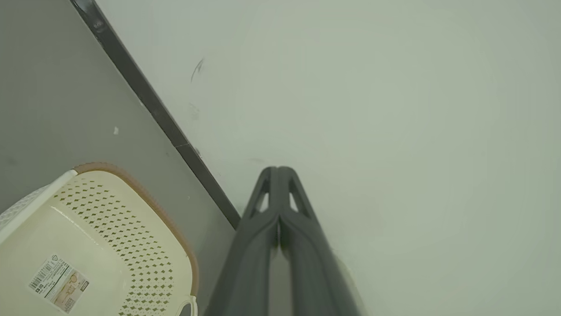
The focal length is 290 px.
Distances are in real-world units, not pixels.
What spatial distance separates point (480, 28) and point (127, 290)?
2.417ft

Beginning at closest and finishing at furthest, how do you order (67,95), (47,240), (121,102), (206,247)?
(47,240), (67,95), (121,102), (206,247)

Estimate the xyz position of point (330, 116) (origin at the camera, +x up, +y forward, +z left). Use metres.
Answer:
(0.087, 0.588, -0.108)

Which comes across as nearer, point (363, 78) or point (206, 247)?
point (363, 78)

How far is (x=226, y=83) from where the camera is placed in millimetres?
576

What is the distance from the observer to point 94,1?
49.9cm

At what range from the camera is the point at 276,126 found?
628 mm

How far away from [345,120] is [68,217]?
1.707 ft

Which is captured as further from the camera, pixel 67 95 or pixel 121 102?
pixel 121 102

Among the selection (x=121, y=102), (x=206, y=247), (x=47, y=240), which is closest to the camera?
(x=47, y=240)

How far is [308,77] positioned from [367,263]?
0.660m

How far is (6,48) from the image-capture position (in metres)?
0.387

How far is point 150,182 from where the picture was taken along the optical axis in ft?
2.037

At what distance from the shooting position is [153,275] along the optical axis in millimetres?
494

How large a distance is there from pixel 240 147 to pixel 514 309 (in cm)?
107.1

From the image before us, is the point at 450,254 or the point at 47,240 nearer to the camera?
the point at 47,240

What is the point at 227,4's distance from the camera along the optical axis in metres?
0.472

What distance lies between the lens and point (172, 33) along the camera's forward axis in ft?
1.716

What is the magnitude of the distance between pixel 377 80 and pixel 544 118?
12.57 inches

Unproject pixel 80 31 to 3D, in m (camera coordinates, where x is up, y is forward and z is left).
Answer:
(0.240, 0.506, 0.379)

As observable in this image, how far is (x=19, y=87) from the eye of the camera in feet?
1.315

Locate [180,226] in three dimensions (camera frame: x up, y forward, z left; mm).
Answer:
(-164, 687, 236)

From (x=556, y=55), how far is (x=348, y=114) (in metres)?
0.355
